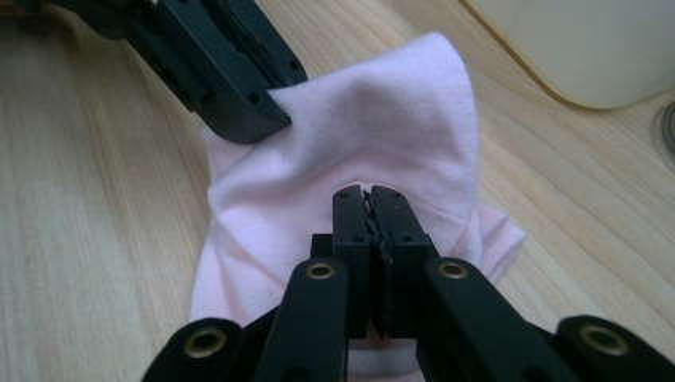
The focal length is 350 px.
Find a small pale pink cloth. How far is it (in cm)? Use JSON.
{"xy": [382, 131], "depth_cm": 8.6}
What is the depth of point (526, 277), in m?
0.117
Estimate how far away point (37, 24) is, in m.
0.159
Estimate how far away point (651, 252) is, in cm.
12.5
